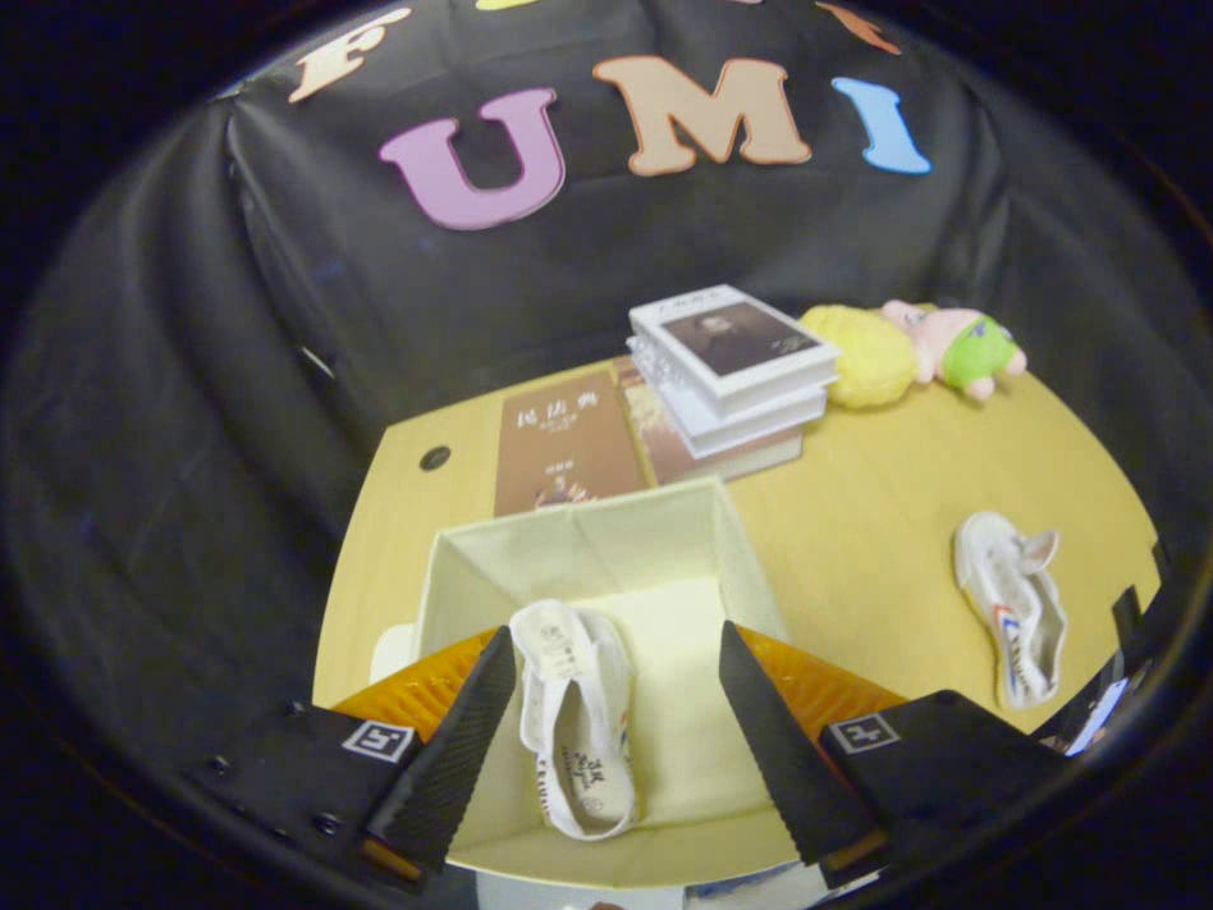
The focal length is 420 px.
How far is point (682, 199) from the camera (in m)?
0.574
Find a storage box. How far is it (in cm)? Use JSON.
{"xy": [644, 554], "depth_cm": 30.5}
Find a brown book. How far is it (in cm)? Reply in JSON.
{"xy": [570, 462], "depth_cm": 46.7}
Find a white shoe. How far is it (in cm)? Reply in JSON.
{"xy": [576, 661], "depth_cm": 24.7}
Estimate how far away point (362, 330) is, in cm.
69.6
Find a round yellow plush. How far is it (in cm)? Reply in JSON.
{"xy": [877, 366], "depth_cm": 42.4}
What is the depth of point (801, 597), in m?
0.343
